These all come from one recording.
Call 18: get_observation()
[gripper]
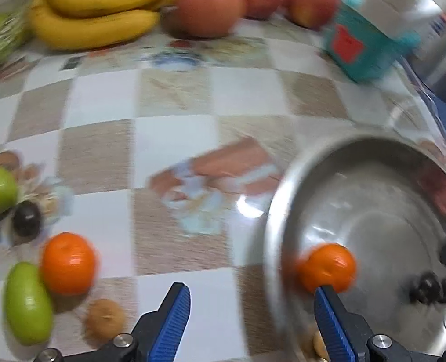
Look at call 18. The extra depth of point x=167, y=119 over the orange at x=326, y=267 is 2.5 inches.
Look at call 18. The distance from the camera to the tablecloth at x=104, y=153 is 7.7 inches.
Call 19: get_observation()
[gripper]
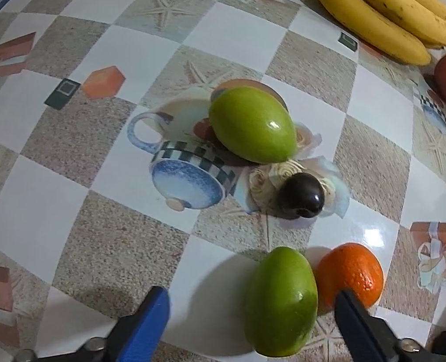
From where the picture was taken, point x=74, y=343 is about 4.6 inches away.
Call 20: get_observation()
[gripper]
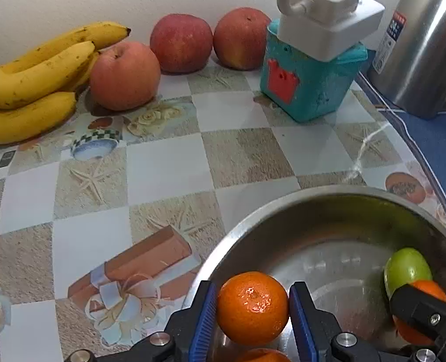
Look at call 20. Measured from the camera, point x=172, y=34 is 10.2 inches away.
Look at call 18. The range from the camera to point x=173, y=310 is 3.6 inches.
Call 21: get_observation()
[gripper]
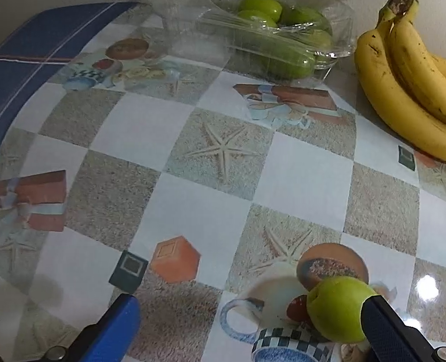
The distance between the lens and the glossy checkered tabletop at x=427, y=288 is 5.9 inches.
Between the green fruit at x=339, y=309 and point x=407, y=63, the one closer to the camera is the green fruit at x=339, y=309.
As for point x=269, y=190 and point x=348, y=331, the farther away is point x=269, y=190.
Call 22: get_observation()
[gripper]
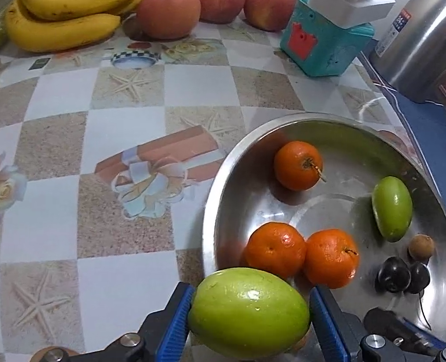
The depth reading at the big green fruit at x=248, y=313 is 3.4 inches.
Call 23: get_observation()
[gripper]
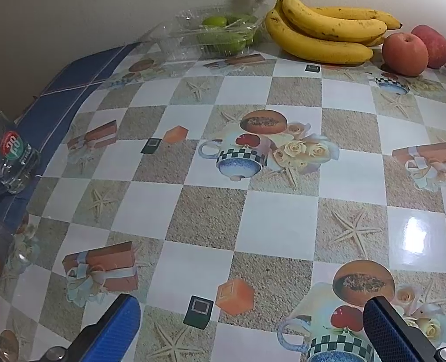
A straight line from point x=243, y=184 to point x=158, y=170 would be 3.9 inches long.
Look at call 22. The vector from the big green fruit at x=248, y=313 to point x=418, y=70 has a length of 16.8 inches.
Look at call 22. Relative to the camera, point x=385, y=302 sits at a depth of 6.7 inches.
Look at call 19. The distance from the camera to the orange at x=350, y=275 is 4.6 inches.
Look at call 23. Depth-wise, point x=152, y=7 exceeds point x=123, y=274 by 10.0 inches.
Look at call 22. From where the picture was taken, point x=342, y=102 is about 11.1 inches away.
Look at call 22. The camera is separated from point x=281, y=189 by 8.0 inches.
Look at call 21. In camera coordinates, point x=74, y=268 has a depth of 6.1 inches.
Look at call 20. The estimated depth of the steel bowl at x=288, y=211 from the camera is 6.5 inches.
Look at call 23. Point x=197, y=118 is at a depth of 13.0 inches.
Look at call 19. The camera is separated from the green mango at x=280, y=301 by 4.3 inches.
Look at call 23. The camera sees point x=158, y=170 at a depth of 11.5 inches.
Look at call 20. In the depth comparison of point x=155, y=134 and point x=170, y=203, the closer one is point x=170, y=203.
